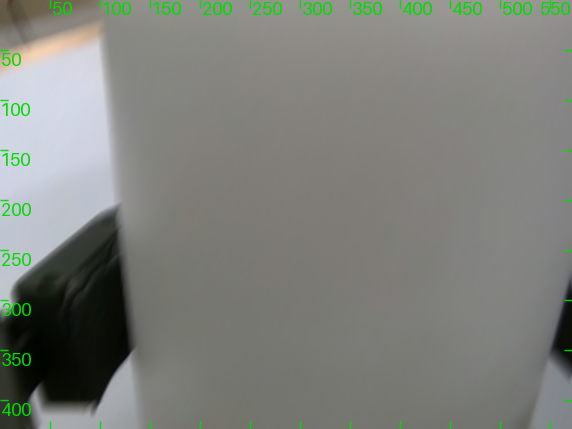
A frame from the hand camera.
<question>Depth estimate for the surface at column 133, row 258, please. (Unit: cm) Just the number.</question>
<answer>6.3</answer>
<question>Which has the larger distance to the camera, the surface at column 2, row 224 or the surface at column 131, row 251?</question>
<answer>surface at column 2, row 224</answer>
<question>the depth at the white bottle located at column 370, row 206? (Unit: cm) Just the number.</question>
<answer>5.1</answer>
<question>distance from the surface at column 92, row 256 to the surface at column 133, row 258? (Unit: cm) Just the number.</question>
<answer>1.5</answer>
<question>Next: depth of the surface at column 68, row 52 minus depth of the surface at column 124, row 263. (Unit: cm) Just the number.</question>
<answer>28.1</answer>
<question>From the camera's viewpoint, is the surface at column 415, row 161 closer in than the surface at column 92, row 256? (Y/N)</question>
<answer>Y</answer>
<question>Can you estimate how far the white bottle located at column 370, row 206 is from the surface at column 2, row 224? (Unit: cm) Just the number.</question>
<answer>23.0</answer>
